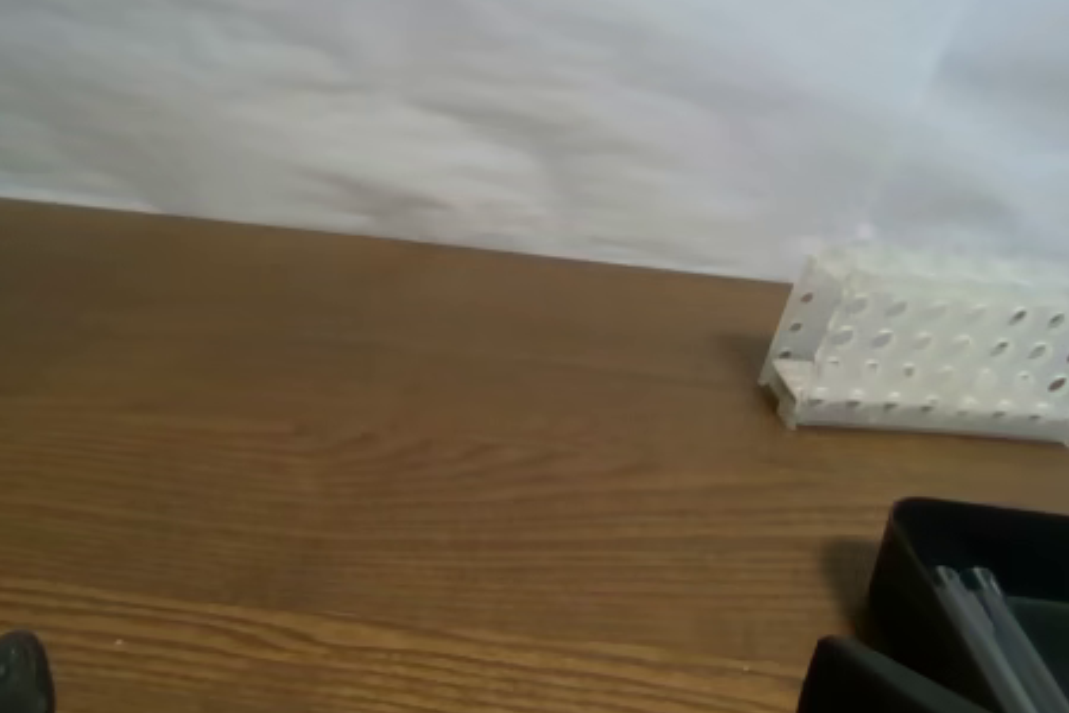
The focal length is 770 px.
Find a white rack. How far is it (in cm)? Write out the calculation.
Location: (937, 345)
Opposite edges: (955, 430), (967, 257)
Span in the image = sqrt((967 - 955)^2 + (430 - 257)^2) = 173 px
Real span ≈ 10.0 cm
Depth = focal length * real span / span in the image = 770 * 10.0 / 173 = 44.5 cm
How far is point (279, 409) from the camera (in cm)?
41.3
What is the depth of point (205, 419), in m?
0.400
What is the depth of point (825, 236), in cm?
59.3
